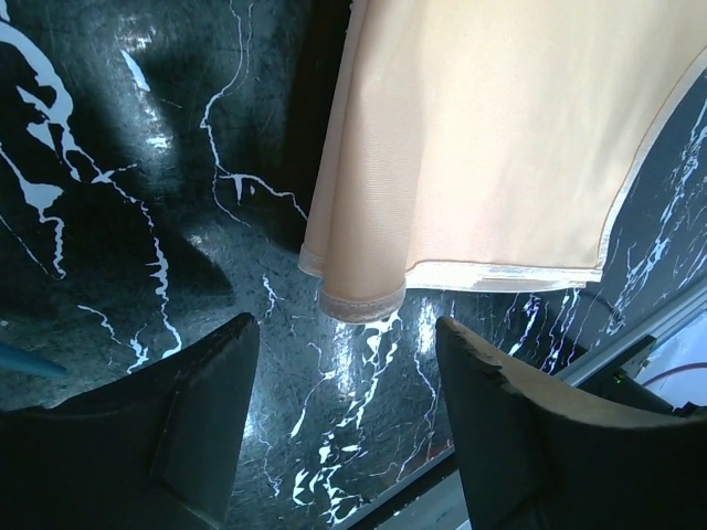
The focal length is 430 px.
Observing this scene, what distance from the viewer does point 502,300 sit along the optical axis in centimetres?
27.0

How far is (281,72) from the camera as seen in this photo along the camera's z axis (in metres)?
0.127

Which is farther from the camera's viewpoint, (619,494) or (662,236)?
(662,236)

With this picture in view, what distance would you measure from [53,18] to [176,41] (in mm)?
26

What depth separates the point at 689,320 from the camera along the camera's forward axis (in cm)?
60.2

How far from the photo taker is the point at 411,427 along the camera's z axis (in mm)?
286

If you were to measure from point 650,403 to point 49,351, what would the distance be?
520 mm

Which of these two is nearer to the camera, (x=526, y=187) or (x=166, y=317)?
(x=166, y=317)

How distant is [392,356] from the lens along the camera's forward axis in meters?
0.231

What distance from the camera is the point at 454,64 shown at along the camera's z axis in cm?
16.0

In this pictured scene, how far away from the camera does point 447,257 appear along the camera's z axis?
214 mm

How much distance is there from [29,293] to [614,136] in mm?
289

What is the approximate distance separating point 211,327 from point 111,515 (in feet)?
0.311

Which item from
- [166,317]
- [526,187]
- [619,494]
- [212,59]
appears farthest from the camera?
[526,187]

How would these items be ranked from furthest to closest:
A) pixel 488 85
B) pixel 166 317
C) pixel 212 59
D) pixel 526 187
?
pixel 526 187 → pixel 488 85 → pixel 166 317 → pixel 212 59

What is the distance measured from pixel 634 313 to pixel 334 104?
1.463 ft

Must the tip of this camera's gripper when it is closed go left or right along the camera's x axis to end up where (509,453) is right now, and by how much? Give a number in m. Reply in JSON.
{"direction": "right", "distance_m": 0.031}

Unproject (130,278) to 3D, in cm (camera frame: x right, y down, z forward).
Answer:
(-6.9, 0.3, 13.1)

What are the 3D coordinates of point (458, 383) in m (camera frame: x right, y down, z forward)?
(0.028, 0.031, 0.118)

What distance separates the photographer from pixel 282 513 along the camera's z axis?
246mm

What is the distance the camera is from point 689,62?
0.260 m

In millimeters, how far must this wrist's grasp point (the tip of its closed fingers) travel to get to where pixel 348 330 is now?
52

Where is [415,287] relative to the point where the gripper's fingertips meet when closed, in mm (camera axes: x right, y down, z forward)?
(31, -10, 55)

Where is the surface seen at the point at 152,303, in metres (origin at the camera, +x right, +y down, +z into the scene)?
(-0.066, 0.011, 0.139)

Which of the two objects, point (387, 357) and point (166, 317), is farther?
point (387, 357)

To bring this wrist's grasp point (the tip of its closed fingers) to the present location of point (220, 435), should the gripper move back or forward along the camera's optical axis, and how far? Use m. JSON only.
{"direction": "back", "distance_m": 0.042}

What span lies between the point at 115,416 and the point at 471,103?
0.165 meters
